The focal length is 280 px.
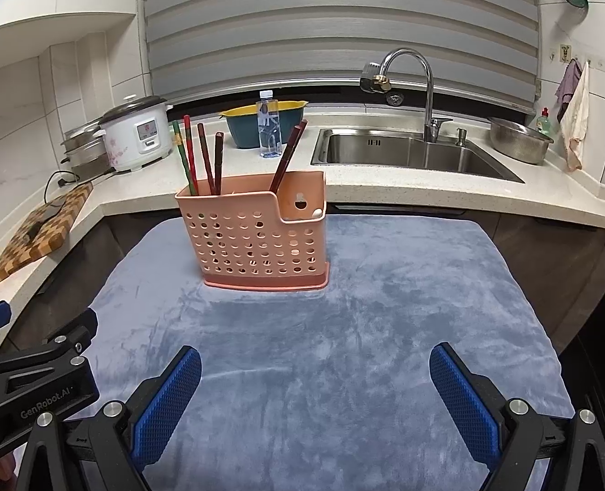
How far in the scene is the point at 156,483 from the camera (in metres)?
0.166

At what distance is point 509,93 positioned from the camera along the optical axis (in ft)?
2.714

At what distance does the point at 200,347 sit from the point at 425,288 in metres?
0.293

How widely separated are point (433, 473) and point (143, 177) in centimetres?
91.4

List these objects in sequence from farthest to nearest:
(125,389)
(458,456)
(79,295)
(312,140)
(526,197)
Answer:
(312,140) → (79,295) → (526,197) → (125,389) → (458,456)

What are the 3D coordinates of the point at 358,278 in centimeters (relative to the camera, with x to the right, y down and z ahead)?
(7.6, 4.5, 38.1)

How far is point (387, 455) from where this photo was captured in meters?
0.187

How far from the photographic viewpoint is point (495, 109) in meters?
0.912

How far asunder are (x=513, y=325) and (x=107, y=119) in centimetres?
110.7

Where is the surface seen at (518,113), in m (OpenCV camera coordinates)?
(0.947, -0.621, 0.895)

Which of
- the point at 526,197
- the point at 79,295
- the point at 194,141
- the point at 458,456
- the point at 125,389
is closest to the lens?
the point at 458,456

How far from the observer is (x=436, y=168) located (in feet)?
3.025

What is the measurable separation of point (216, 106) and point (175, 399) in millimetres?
1238

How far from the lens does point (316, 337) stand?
0.999ft

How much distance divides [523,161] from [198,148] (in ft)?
3.756

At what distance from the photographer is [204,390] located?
0.256 m

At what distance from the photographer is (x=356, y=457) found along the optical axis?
0.189 metres

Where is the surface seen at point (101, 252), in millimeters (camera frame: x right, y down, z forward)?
(-553, 7, 636)

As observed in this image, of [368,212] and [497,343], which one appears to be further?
[368,212]

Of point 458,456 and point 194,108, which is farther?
point 194,108

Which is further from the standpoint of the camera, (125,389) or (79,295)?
(79,295)

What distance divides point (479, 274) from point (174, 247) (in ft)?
1.713

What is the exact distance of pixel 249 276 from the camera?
14.83 inches
